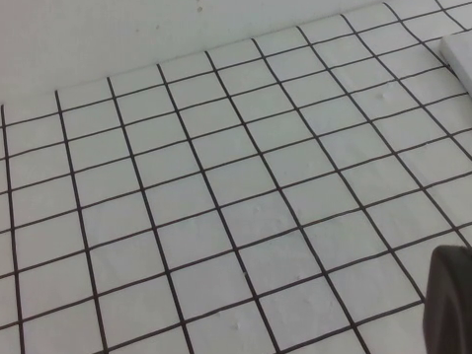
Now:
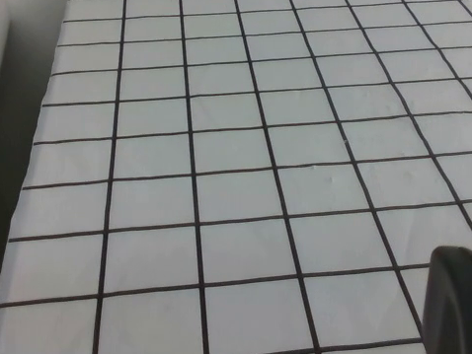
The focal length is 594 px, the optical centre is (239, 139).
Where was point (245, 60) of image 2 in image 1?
[137, 189]
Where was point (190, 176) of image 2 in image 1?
[102, 353]
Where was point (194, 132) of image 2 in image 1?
[98, 295]
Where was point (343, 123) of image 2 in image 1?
[240, 250]
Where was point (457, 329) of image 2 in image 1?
on the gripper
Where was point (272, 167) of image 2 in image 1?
[180, 322]
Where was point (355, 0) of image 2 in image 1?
[234, 88]
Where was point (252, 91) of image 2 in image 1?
[149, 228]
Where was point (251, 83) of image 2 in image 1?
[147, 218]
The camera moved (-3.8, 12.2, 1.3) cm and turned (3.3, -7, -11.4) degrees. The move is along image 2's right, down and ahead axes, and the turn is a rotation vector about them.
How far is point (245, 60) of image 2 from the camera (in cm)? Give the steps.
In image 1: (137, 189)
Lens distortion: small
With the camera's turn undone = (137, 189) rotated by (-3.3, 7, 11.4) degrees = (199, 209)
Parallax in y = 209 - 60 = 149 px
Pixels from centre = 209 - 139 = 70 px
Depth = (focal length * move down - pixels from centre * move ahead) / parallax = (594 * 12.2 - 70 * 1.3) / 149 = (7246.8 - 91) / 149 = 7155.8 / 149 = 48.0 cm
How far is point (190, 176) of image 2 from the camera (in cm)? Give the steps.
In image 1: (102, 353)
Lens distortion: small
With the camera's turn undone = (102, 353) rotated by (-3.3, 7, 11.4) degrees = (132, 362)
Parallax in y = 362 - 176 = 186 px
Pixels from centre = 362 - 139 = 223 px
Depth = (focal length * move down - pixels from centre * move ahead) / parallax = (594 * 12.2 - 223 * 1.3) / 186 = (7246.8 - 289.9) / 186 = 6956.9 / 186 = 37.4 cm
